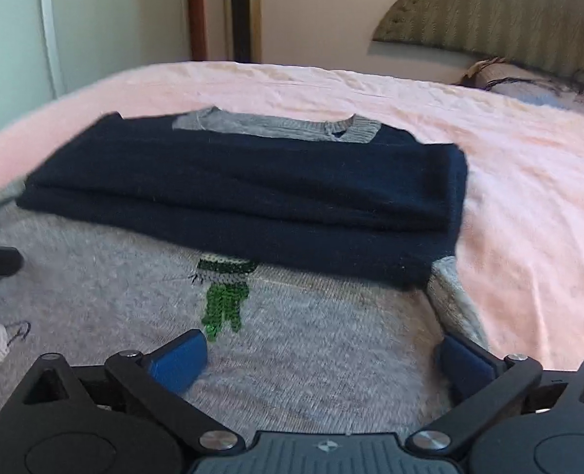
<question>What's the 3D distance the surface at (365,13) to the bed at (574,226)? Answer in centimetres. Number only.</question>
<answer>120.6</answer>
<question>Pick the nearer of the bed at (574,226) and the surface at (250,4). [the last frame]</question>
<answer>bed at (574,226)</answer>
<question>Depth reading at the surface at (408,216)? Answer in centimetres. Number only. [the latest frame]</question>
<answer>18.7</answer>
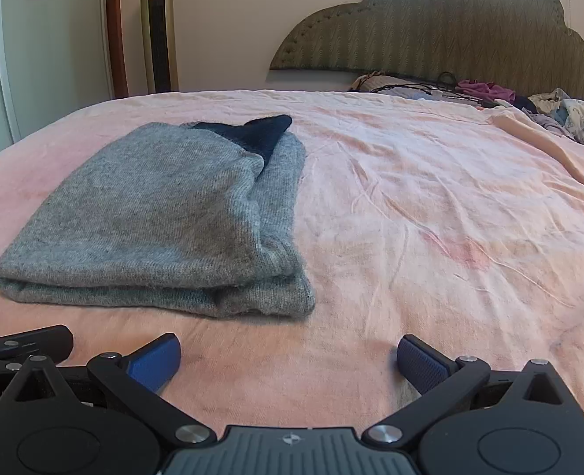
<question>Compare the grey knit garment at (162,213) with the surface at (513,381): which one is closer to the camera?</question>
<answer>surface at (513,381)</answer>
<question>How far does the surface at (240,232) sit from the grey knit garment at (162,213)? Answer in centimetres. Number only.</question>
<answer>6.7</answer>
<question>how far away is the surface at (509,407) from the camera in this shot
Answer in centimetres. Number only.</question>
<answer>5.4</answer>
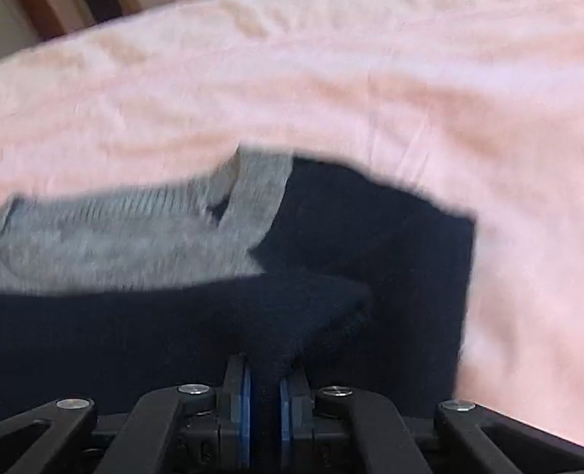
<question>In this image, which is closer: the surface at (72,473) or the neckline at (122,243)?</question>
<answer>surface at (72,473)</answer>
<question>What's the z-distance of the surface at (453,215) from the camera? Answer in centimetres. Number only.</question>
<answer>19.9</answer>
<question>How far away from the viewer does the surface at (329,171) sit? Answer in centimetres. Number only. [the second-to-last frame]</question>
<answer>29.2</answer>
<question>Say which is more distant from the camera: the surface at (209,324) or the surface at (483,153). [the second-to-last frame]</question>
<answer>surface at (483,153)</answer>
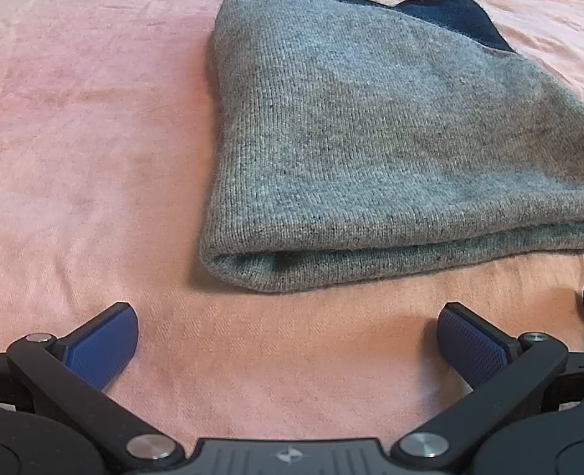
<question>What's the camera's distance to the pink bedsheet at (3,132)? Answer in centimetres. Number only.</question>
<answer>21.9</answer>
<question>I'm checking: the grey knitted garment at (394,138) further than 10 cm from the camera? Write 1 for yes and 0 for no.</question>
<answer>1</answer>
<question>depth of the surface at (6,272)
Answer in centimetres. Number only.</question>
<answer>15.1</answer>
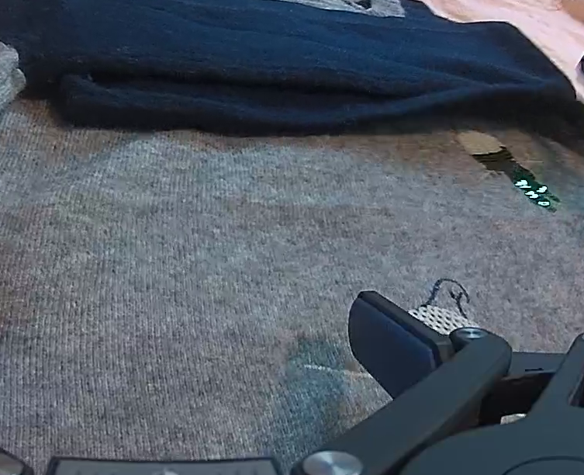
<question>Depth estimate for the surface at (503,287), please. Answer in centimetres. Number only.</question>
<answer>20.7</answer>
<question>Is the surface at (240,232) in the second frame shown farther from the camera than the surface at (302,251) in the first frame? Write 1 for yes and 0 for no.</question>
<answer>0</answer>
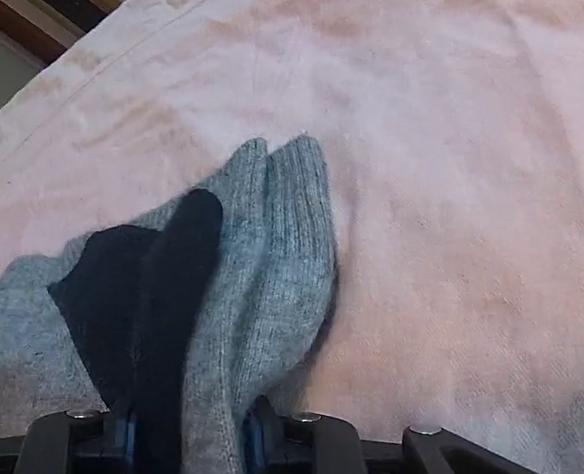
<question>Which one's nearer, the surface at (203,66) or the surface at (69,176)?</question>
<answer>surface at (203,66)</answer>
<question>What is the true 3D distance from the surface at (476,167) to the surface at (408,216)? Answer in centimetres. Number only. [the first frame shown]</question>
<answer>12.5</answer>
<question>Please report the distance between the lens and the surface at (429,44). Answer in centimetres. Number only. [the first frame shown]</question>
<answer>107.0</answer>
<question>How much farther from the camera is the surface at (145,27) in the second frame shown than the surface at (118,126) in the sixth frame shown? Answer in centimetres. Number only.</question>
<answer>66.9</answer>
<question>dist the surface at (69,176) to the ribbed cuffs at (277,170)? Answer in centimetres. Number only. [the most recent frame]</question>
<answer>23.4</answer>
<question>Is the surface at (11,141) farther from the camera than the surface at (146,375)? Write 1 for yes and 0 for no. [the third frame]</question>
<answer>1</answer>
